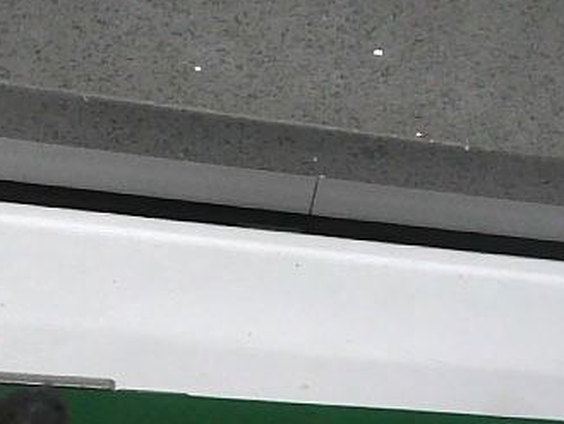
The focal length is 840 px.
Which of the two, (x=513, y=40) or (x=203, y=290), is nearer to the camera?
(x=203, y=290)

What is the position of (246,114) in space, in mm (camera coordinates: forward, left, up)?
(477, 20, 54)

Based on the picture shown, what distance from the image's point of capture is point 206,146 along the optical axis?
0.492 meters

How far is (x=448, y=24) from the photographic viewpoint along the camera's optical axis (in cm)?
56.5

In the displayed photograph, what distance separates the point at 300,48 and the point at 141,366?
213 millimetres

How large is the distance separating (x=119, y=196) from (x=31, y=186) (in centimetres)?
5.4

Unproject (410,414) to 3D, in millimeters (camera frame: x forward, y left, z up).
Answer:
(387, -60, -95)

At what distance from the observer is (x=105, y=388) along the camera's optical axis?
0.378m

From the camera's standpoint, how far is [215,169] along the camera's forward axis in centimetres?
51.8

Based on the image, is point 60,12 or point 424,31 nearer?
point 60,12

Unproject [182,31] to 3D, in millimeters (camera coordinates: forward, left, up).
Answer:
(521, 59, 108)

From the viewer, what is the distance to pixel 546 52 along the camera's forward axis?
1.833ft

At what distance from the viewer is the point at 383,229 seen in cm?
55.8

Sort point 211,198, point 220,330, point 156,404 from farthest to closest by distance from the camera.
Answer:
1. point 211,198
2. point 220,330
3. point 156,404

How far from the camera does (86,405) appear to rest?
0.374 meters

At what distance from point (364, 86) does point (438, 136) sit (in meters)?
0.057

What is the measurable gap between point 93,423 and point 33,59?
0.708ft

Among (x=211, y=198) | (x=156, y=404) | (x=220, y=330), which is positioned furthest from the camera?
(x=211, y=198)

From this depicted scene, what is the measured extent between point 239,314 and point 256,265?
0.041 meters

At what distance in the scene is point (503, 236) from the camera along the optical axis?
1.838ft

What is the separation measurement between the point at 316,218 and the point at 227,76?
0.114 meters

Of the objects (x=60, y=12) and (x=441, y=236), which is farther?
(x=441, y=236)

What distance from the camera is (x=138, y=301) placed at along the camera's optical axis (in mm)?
498
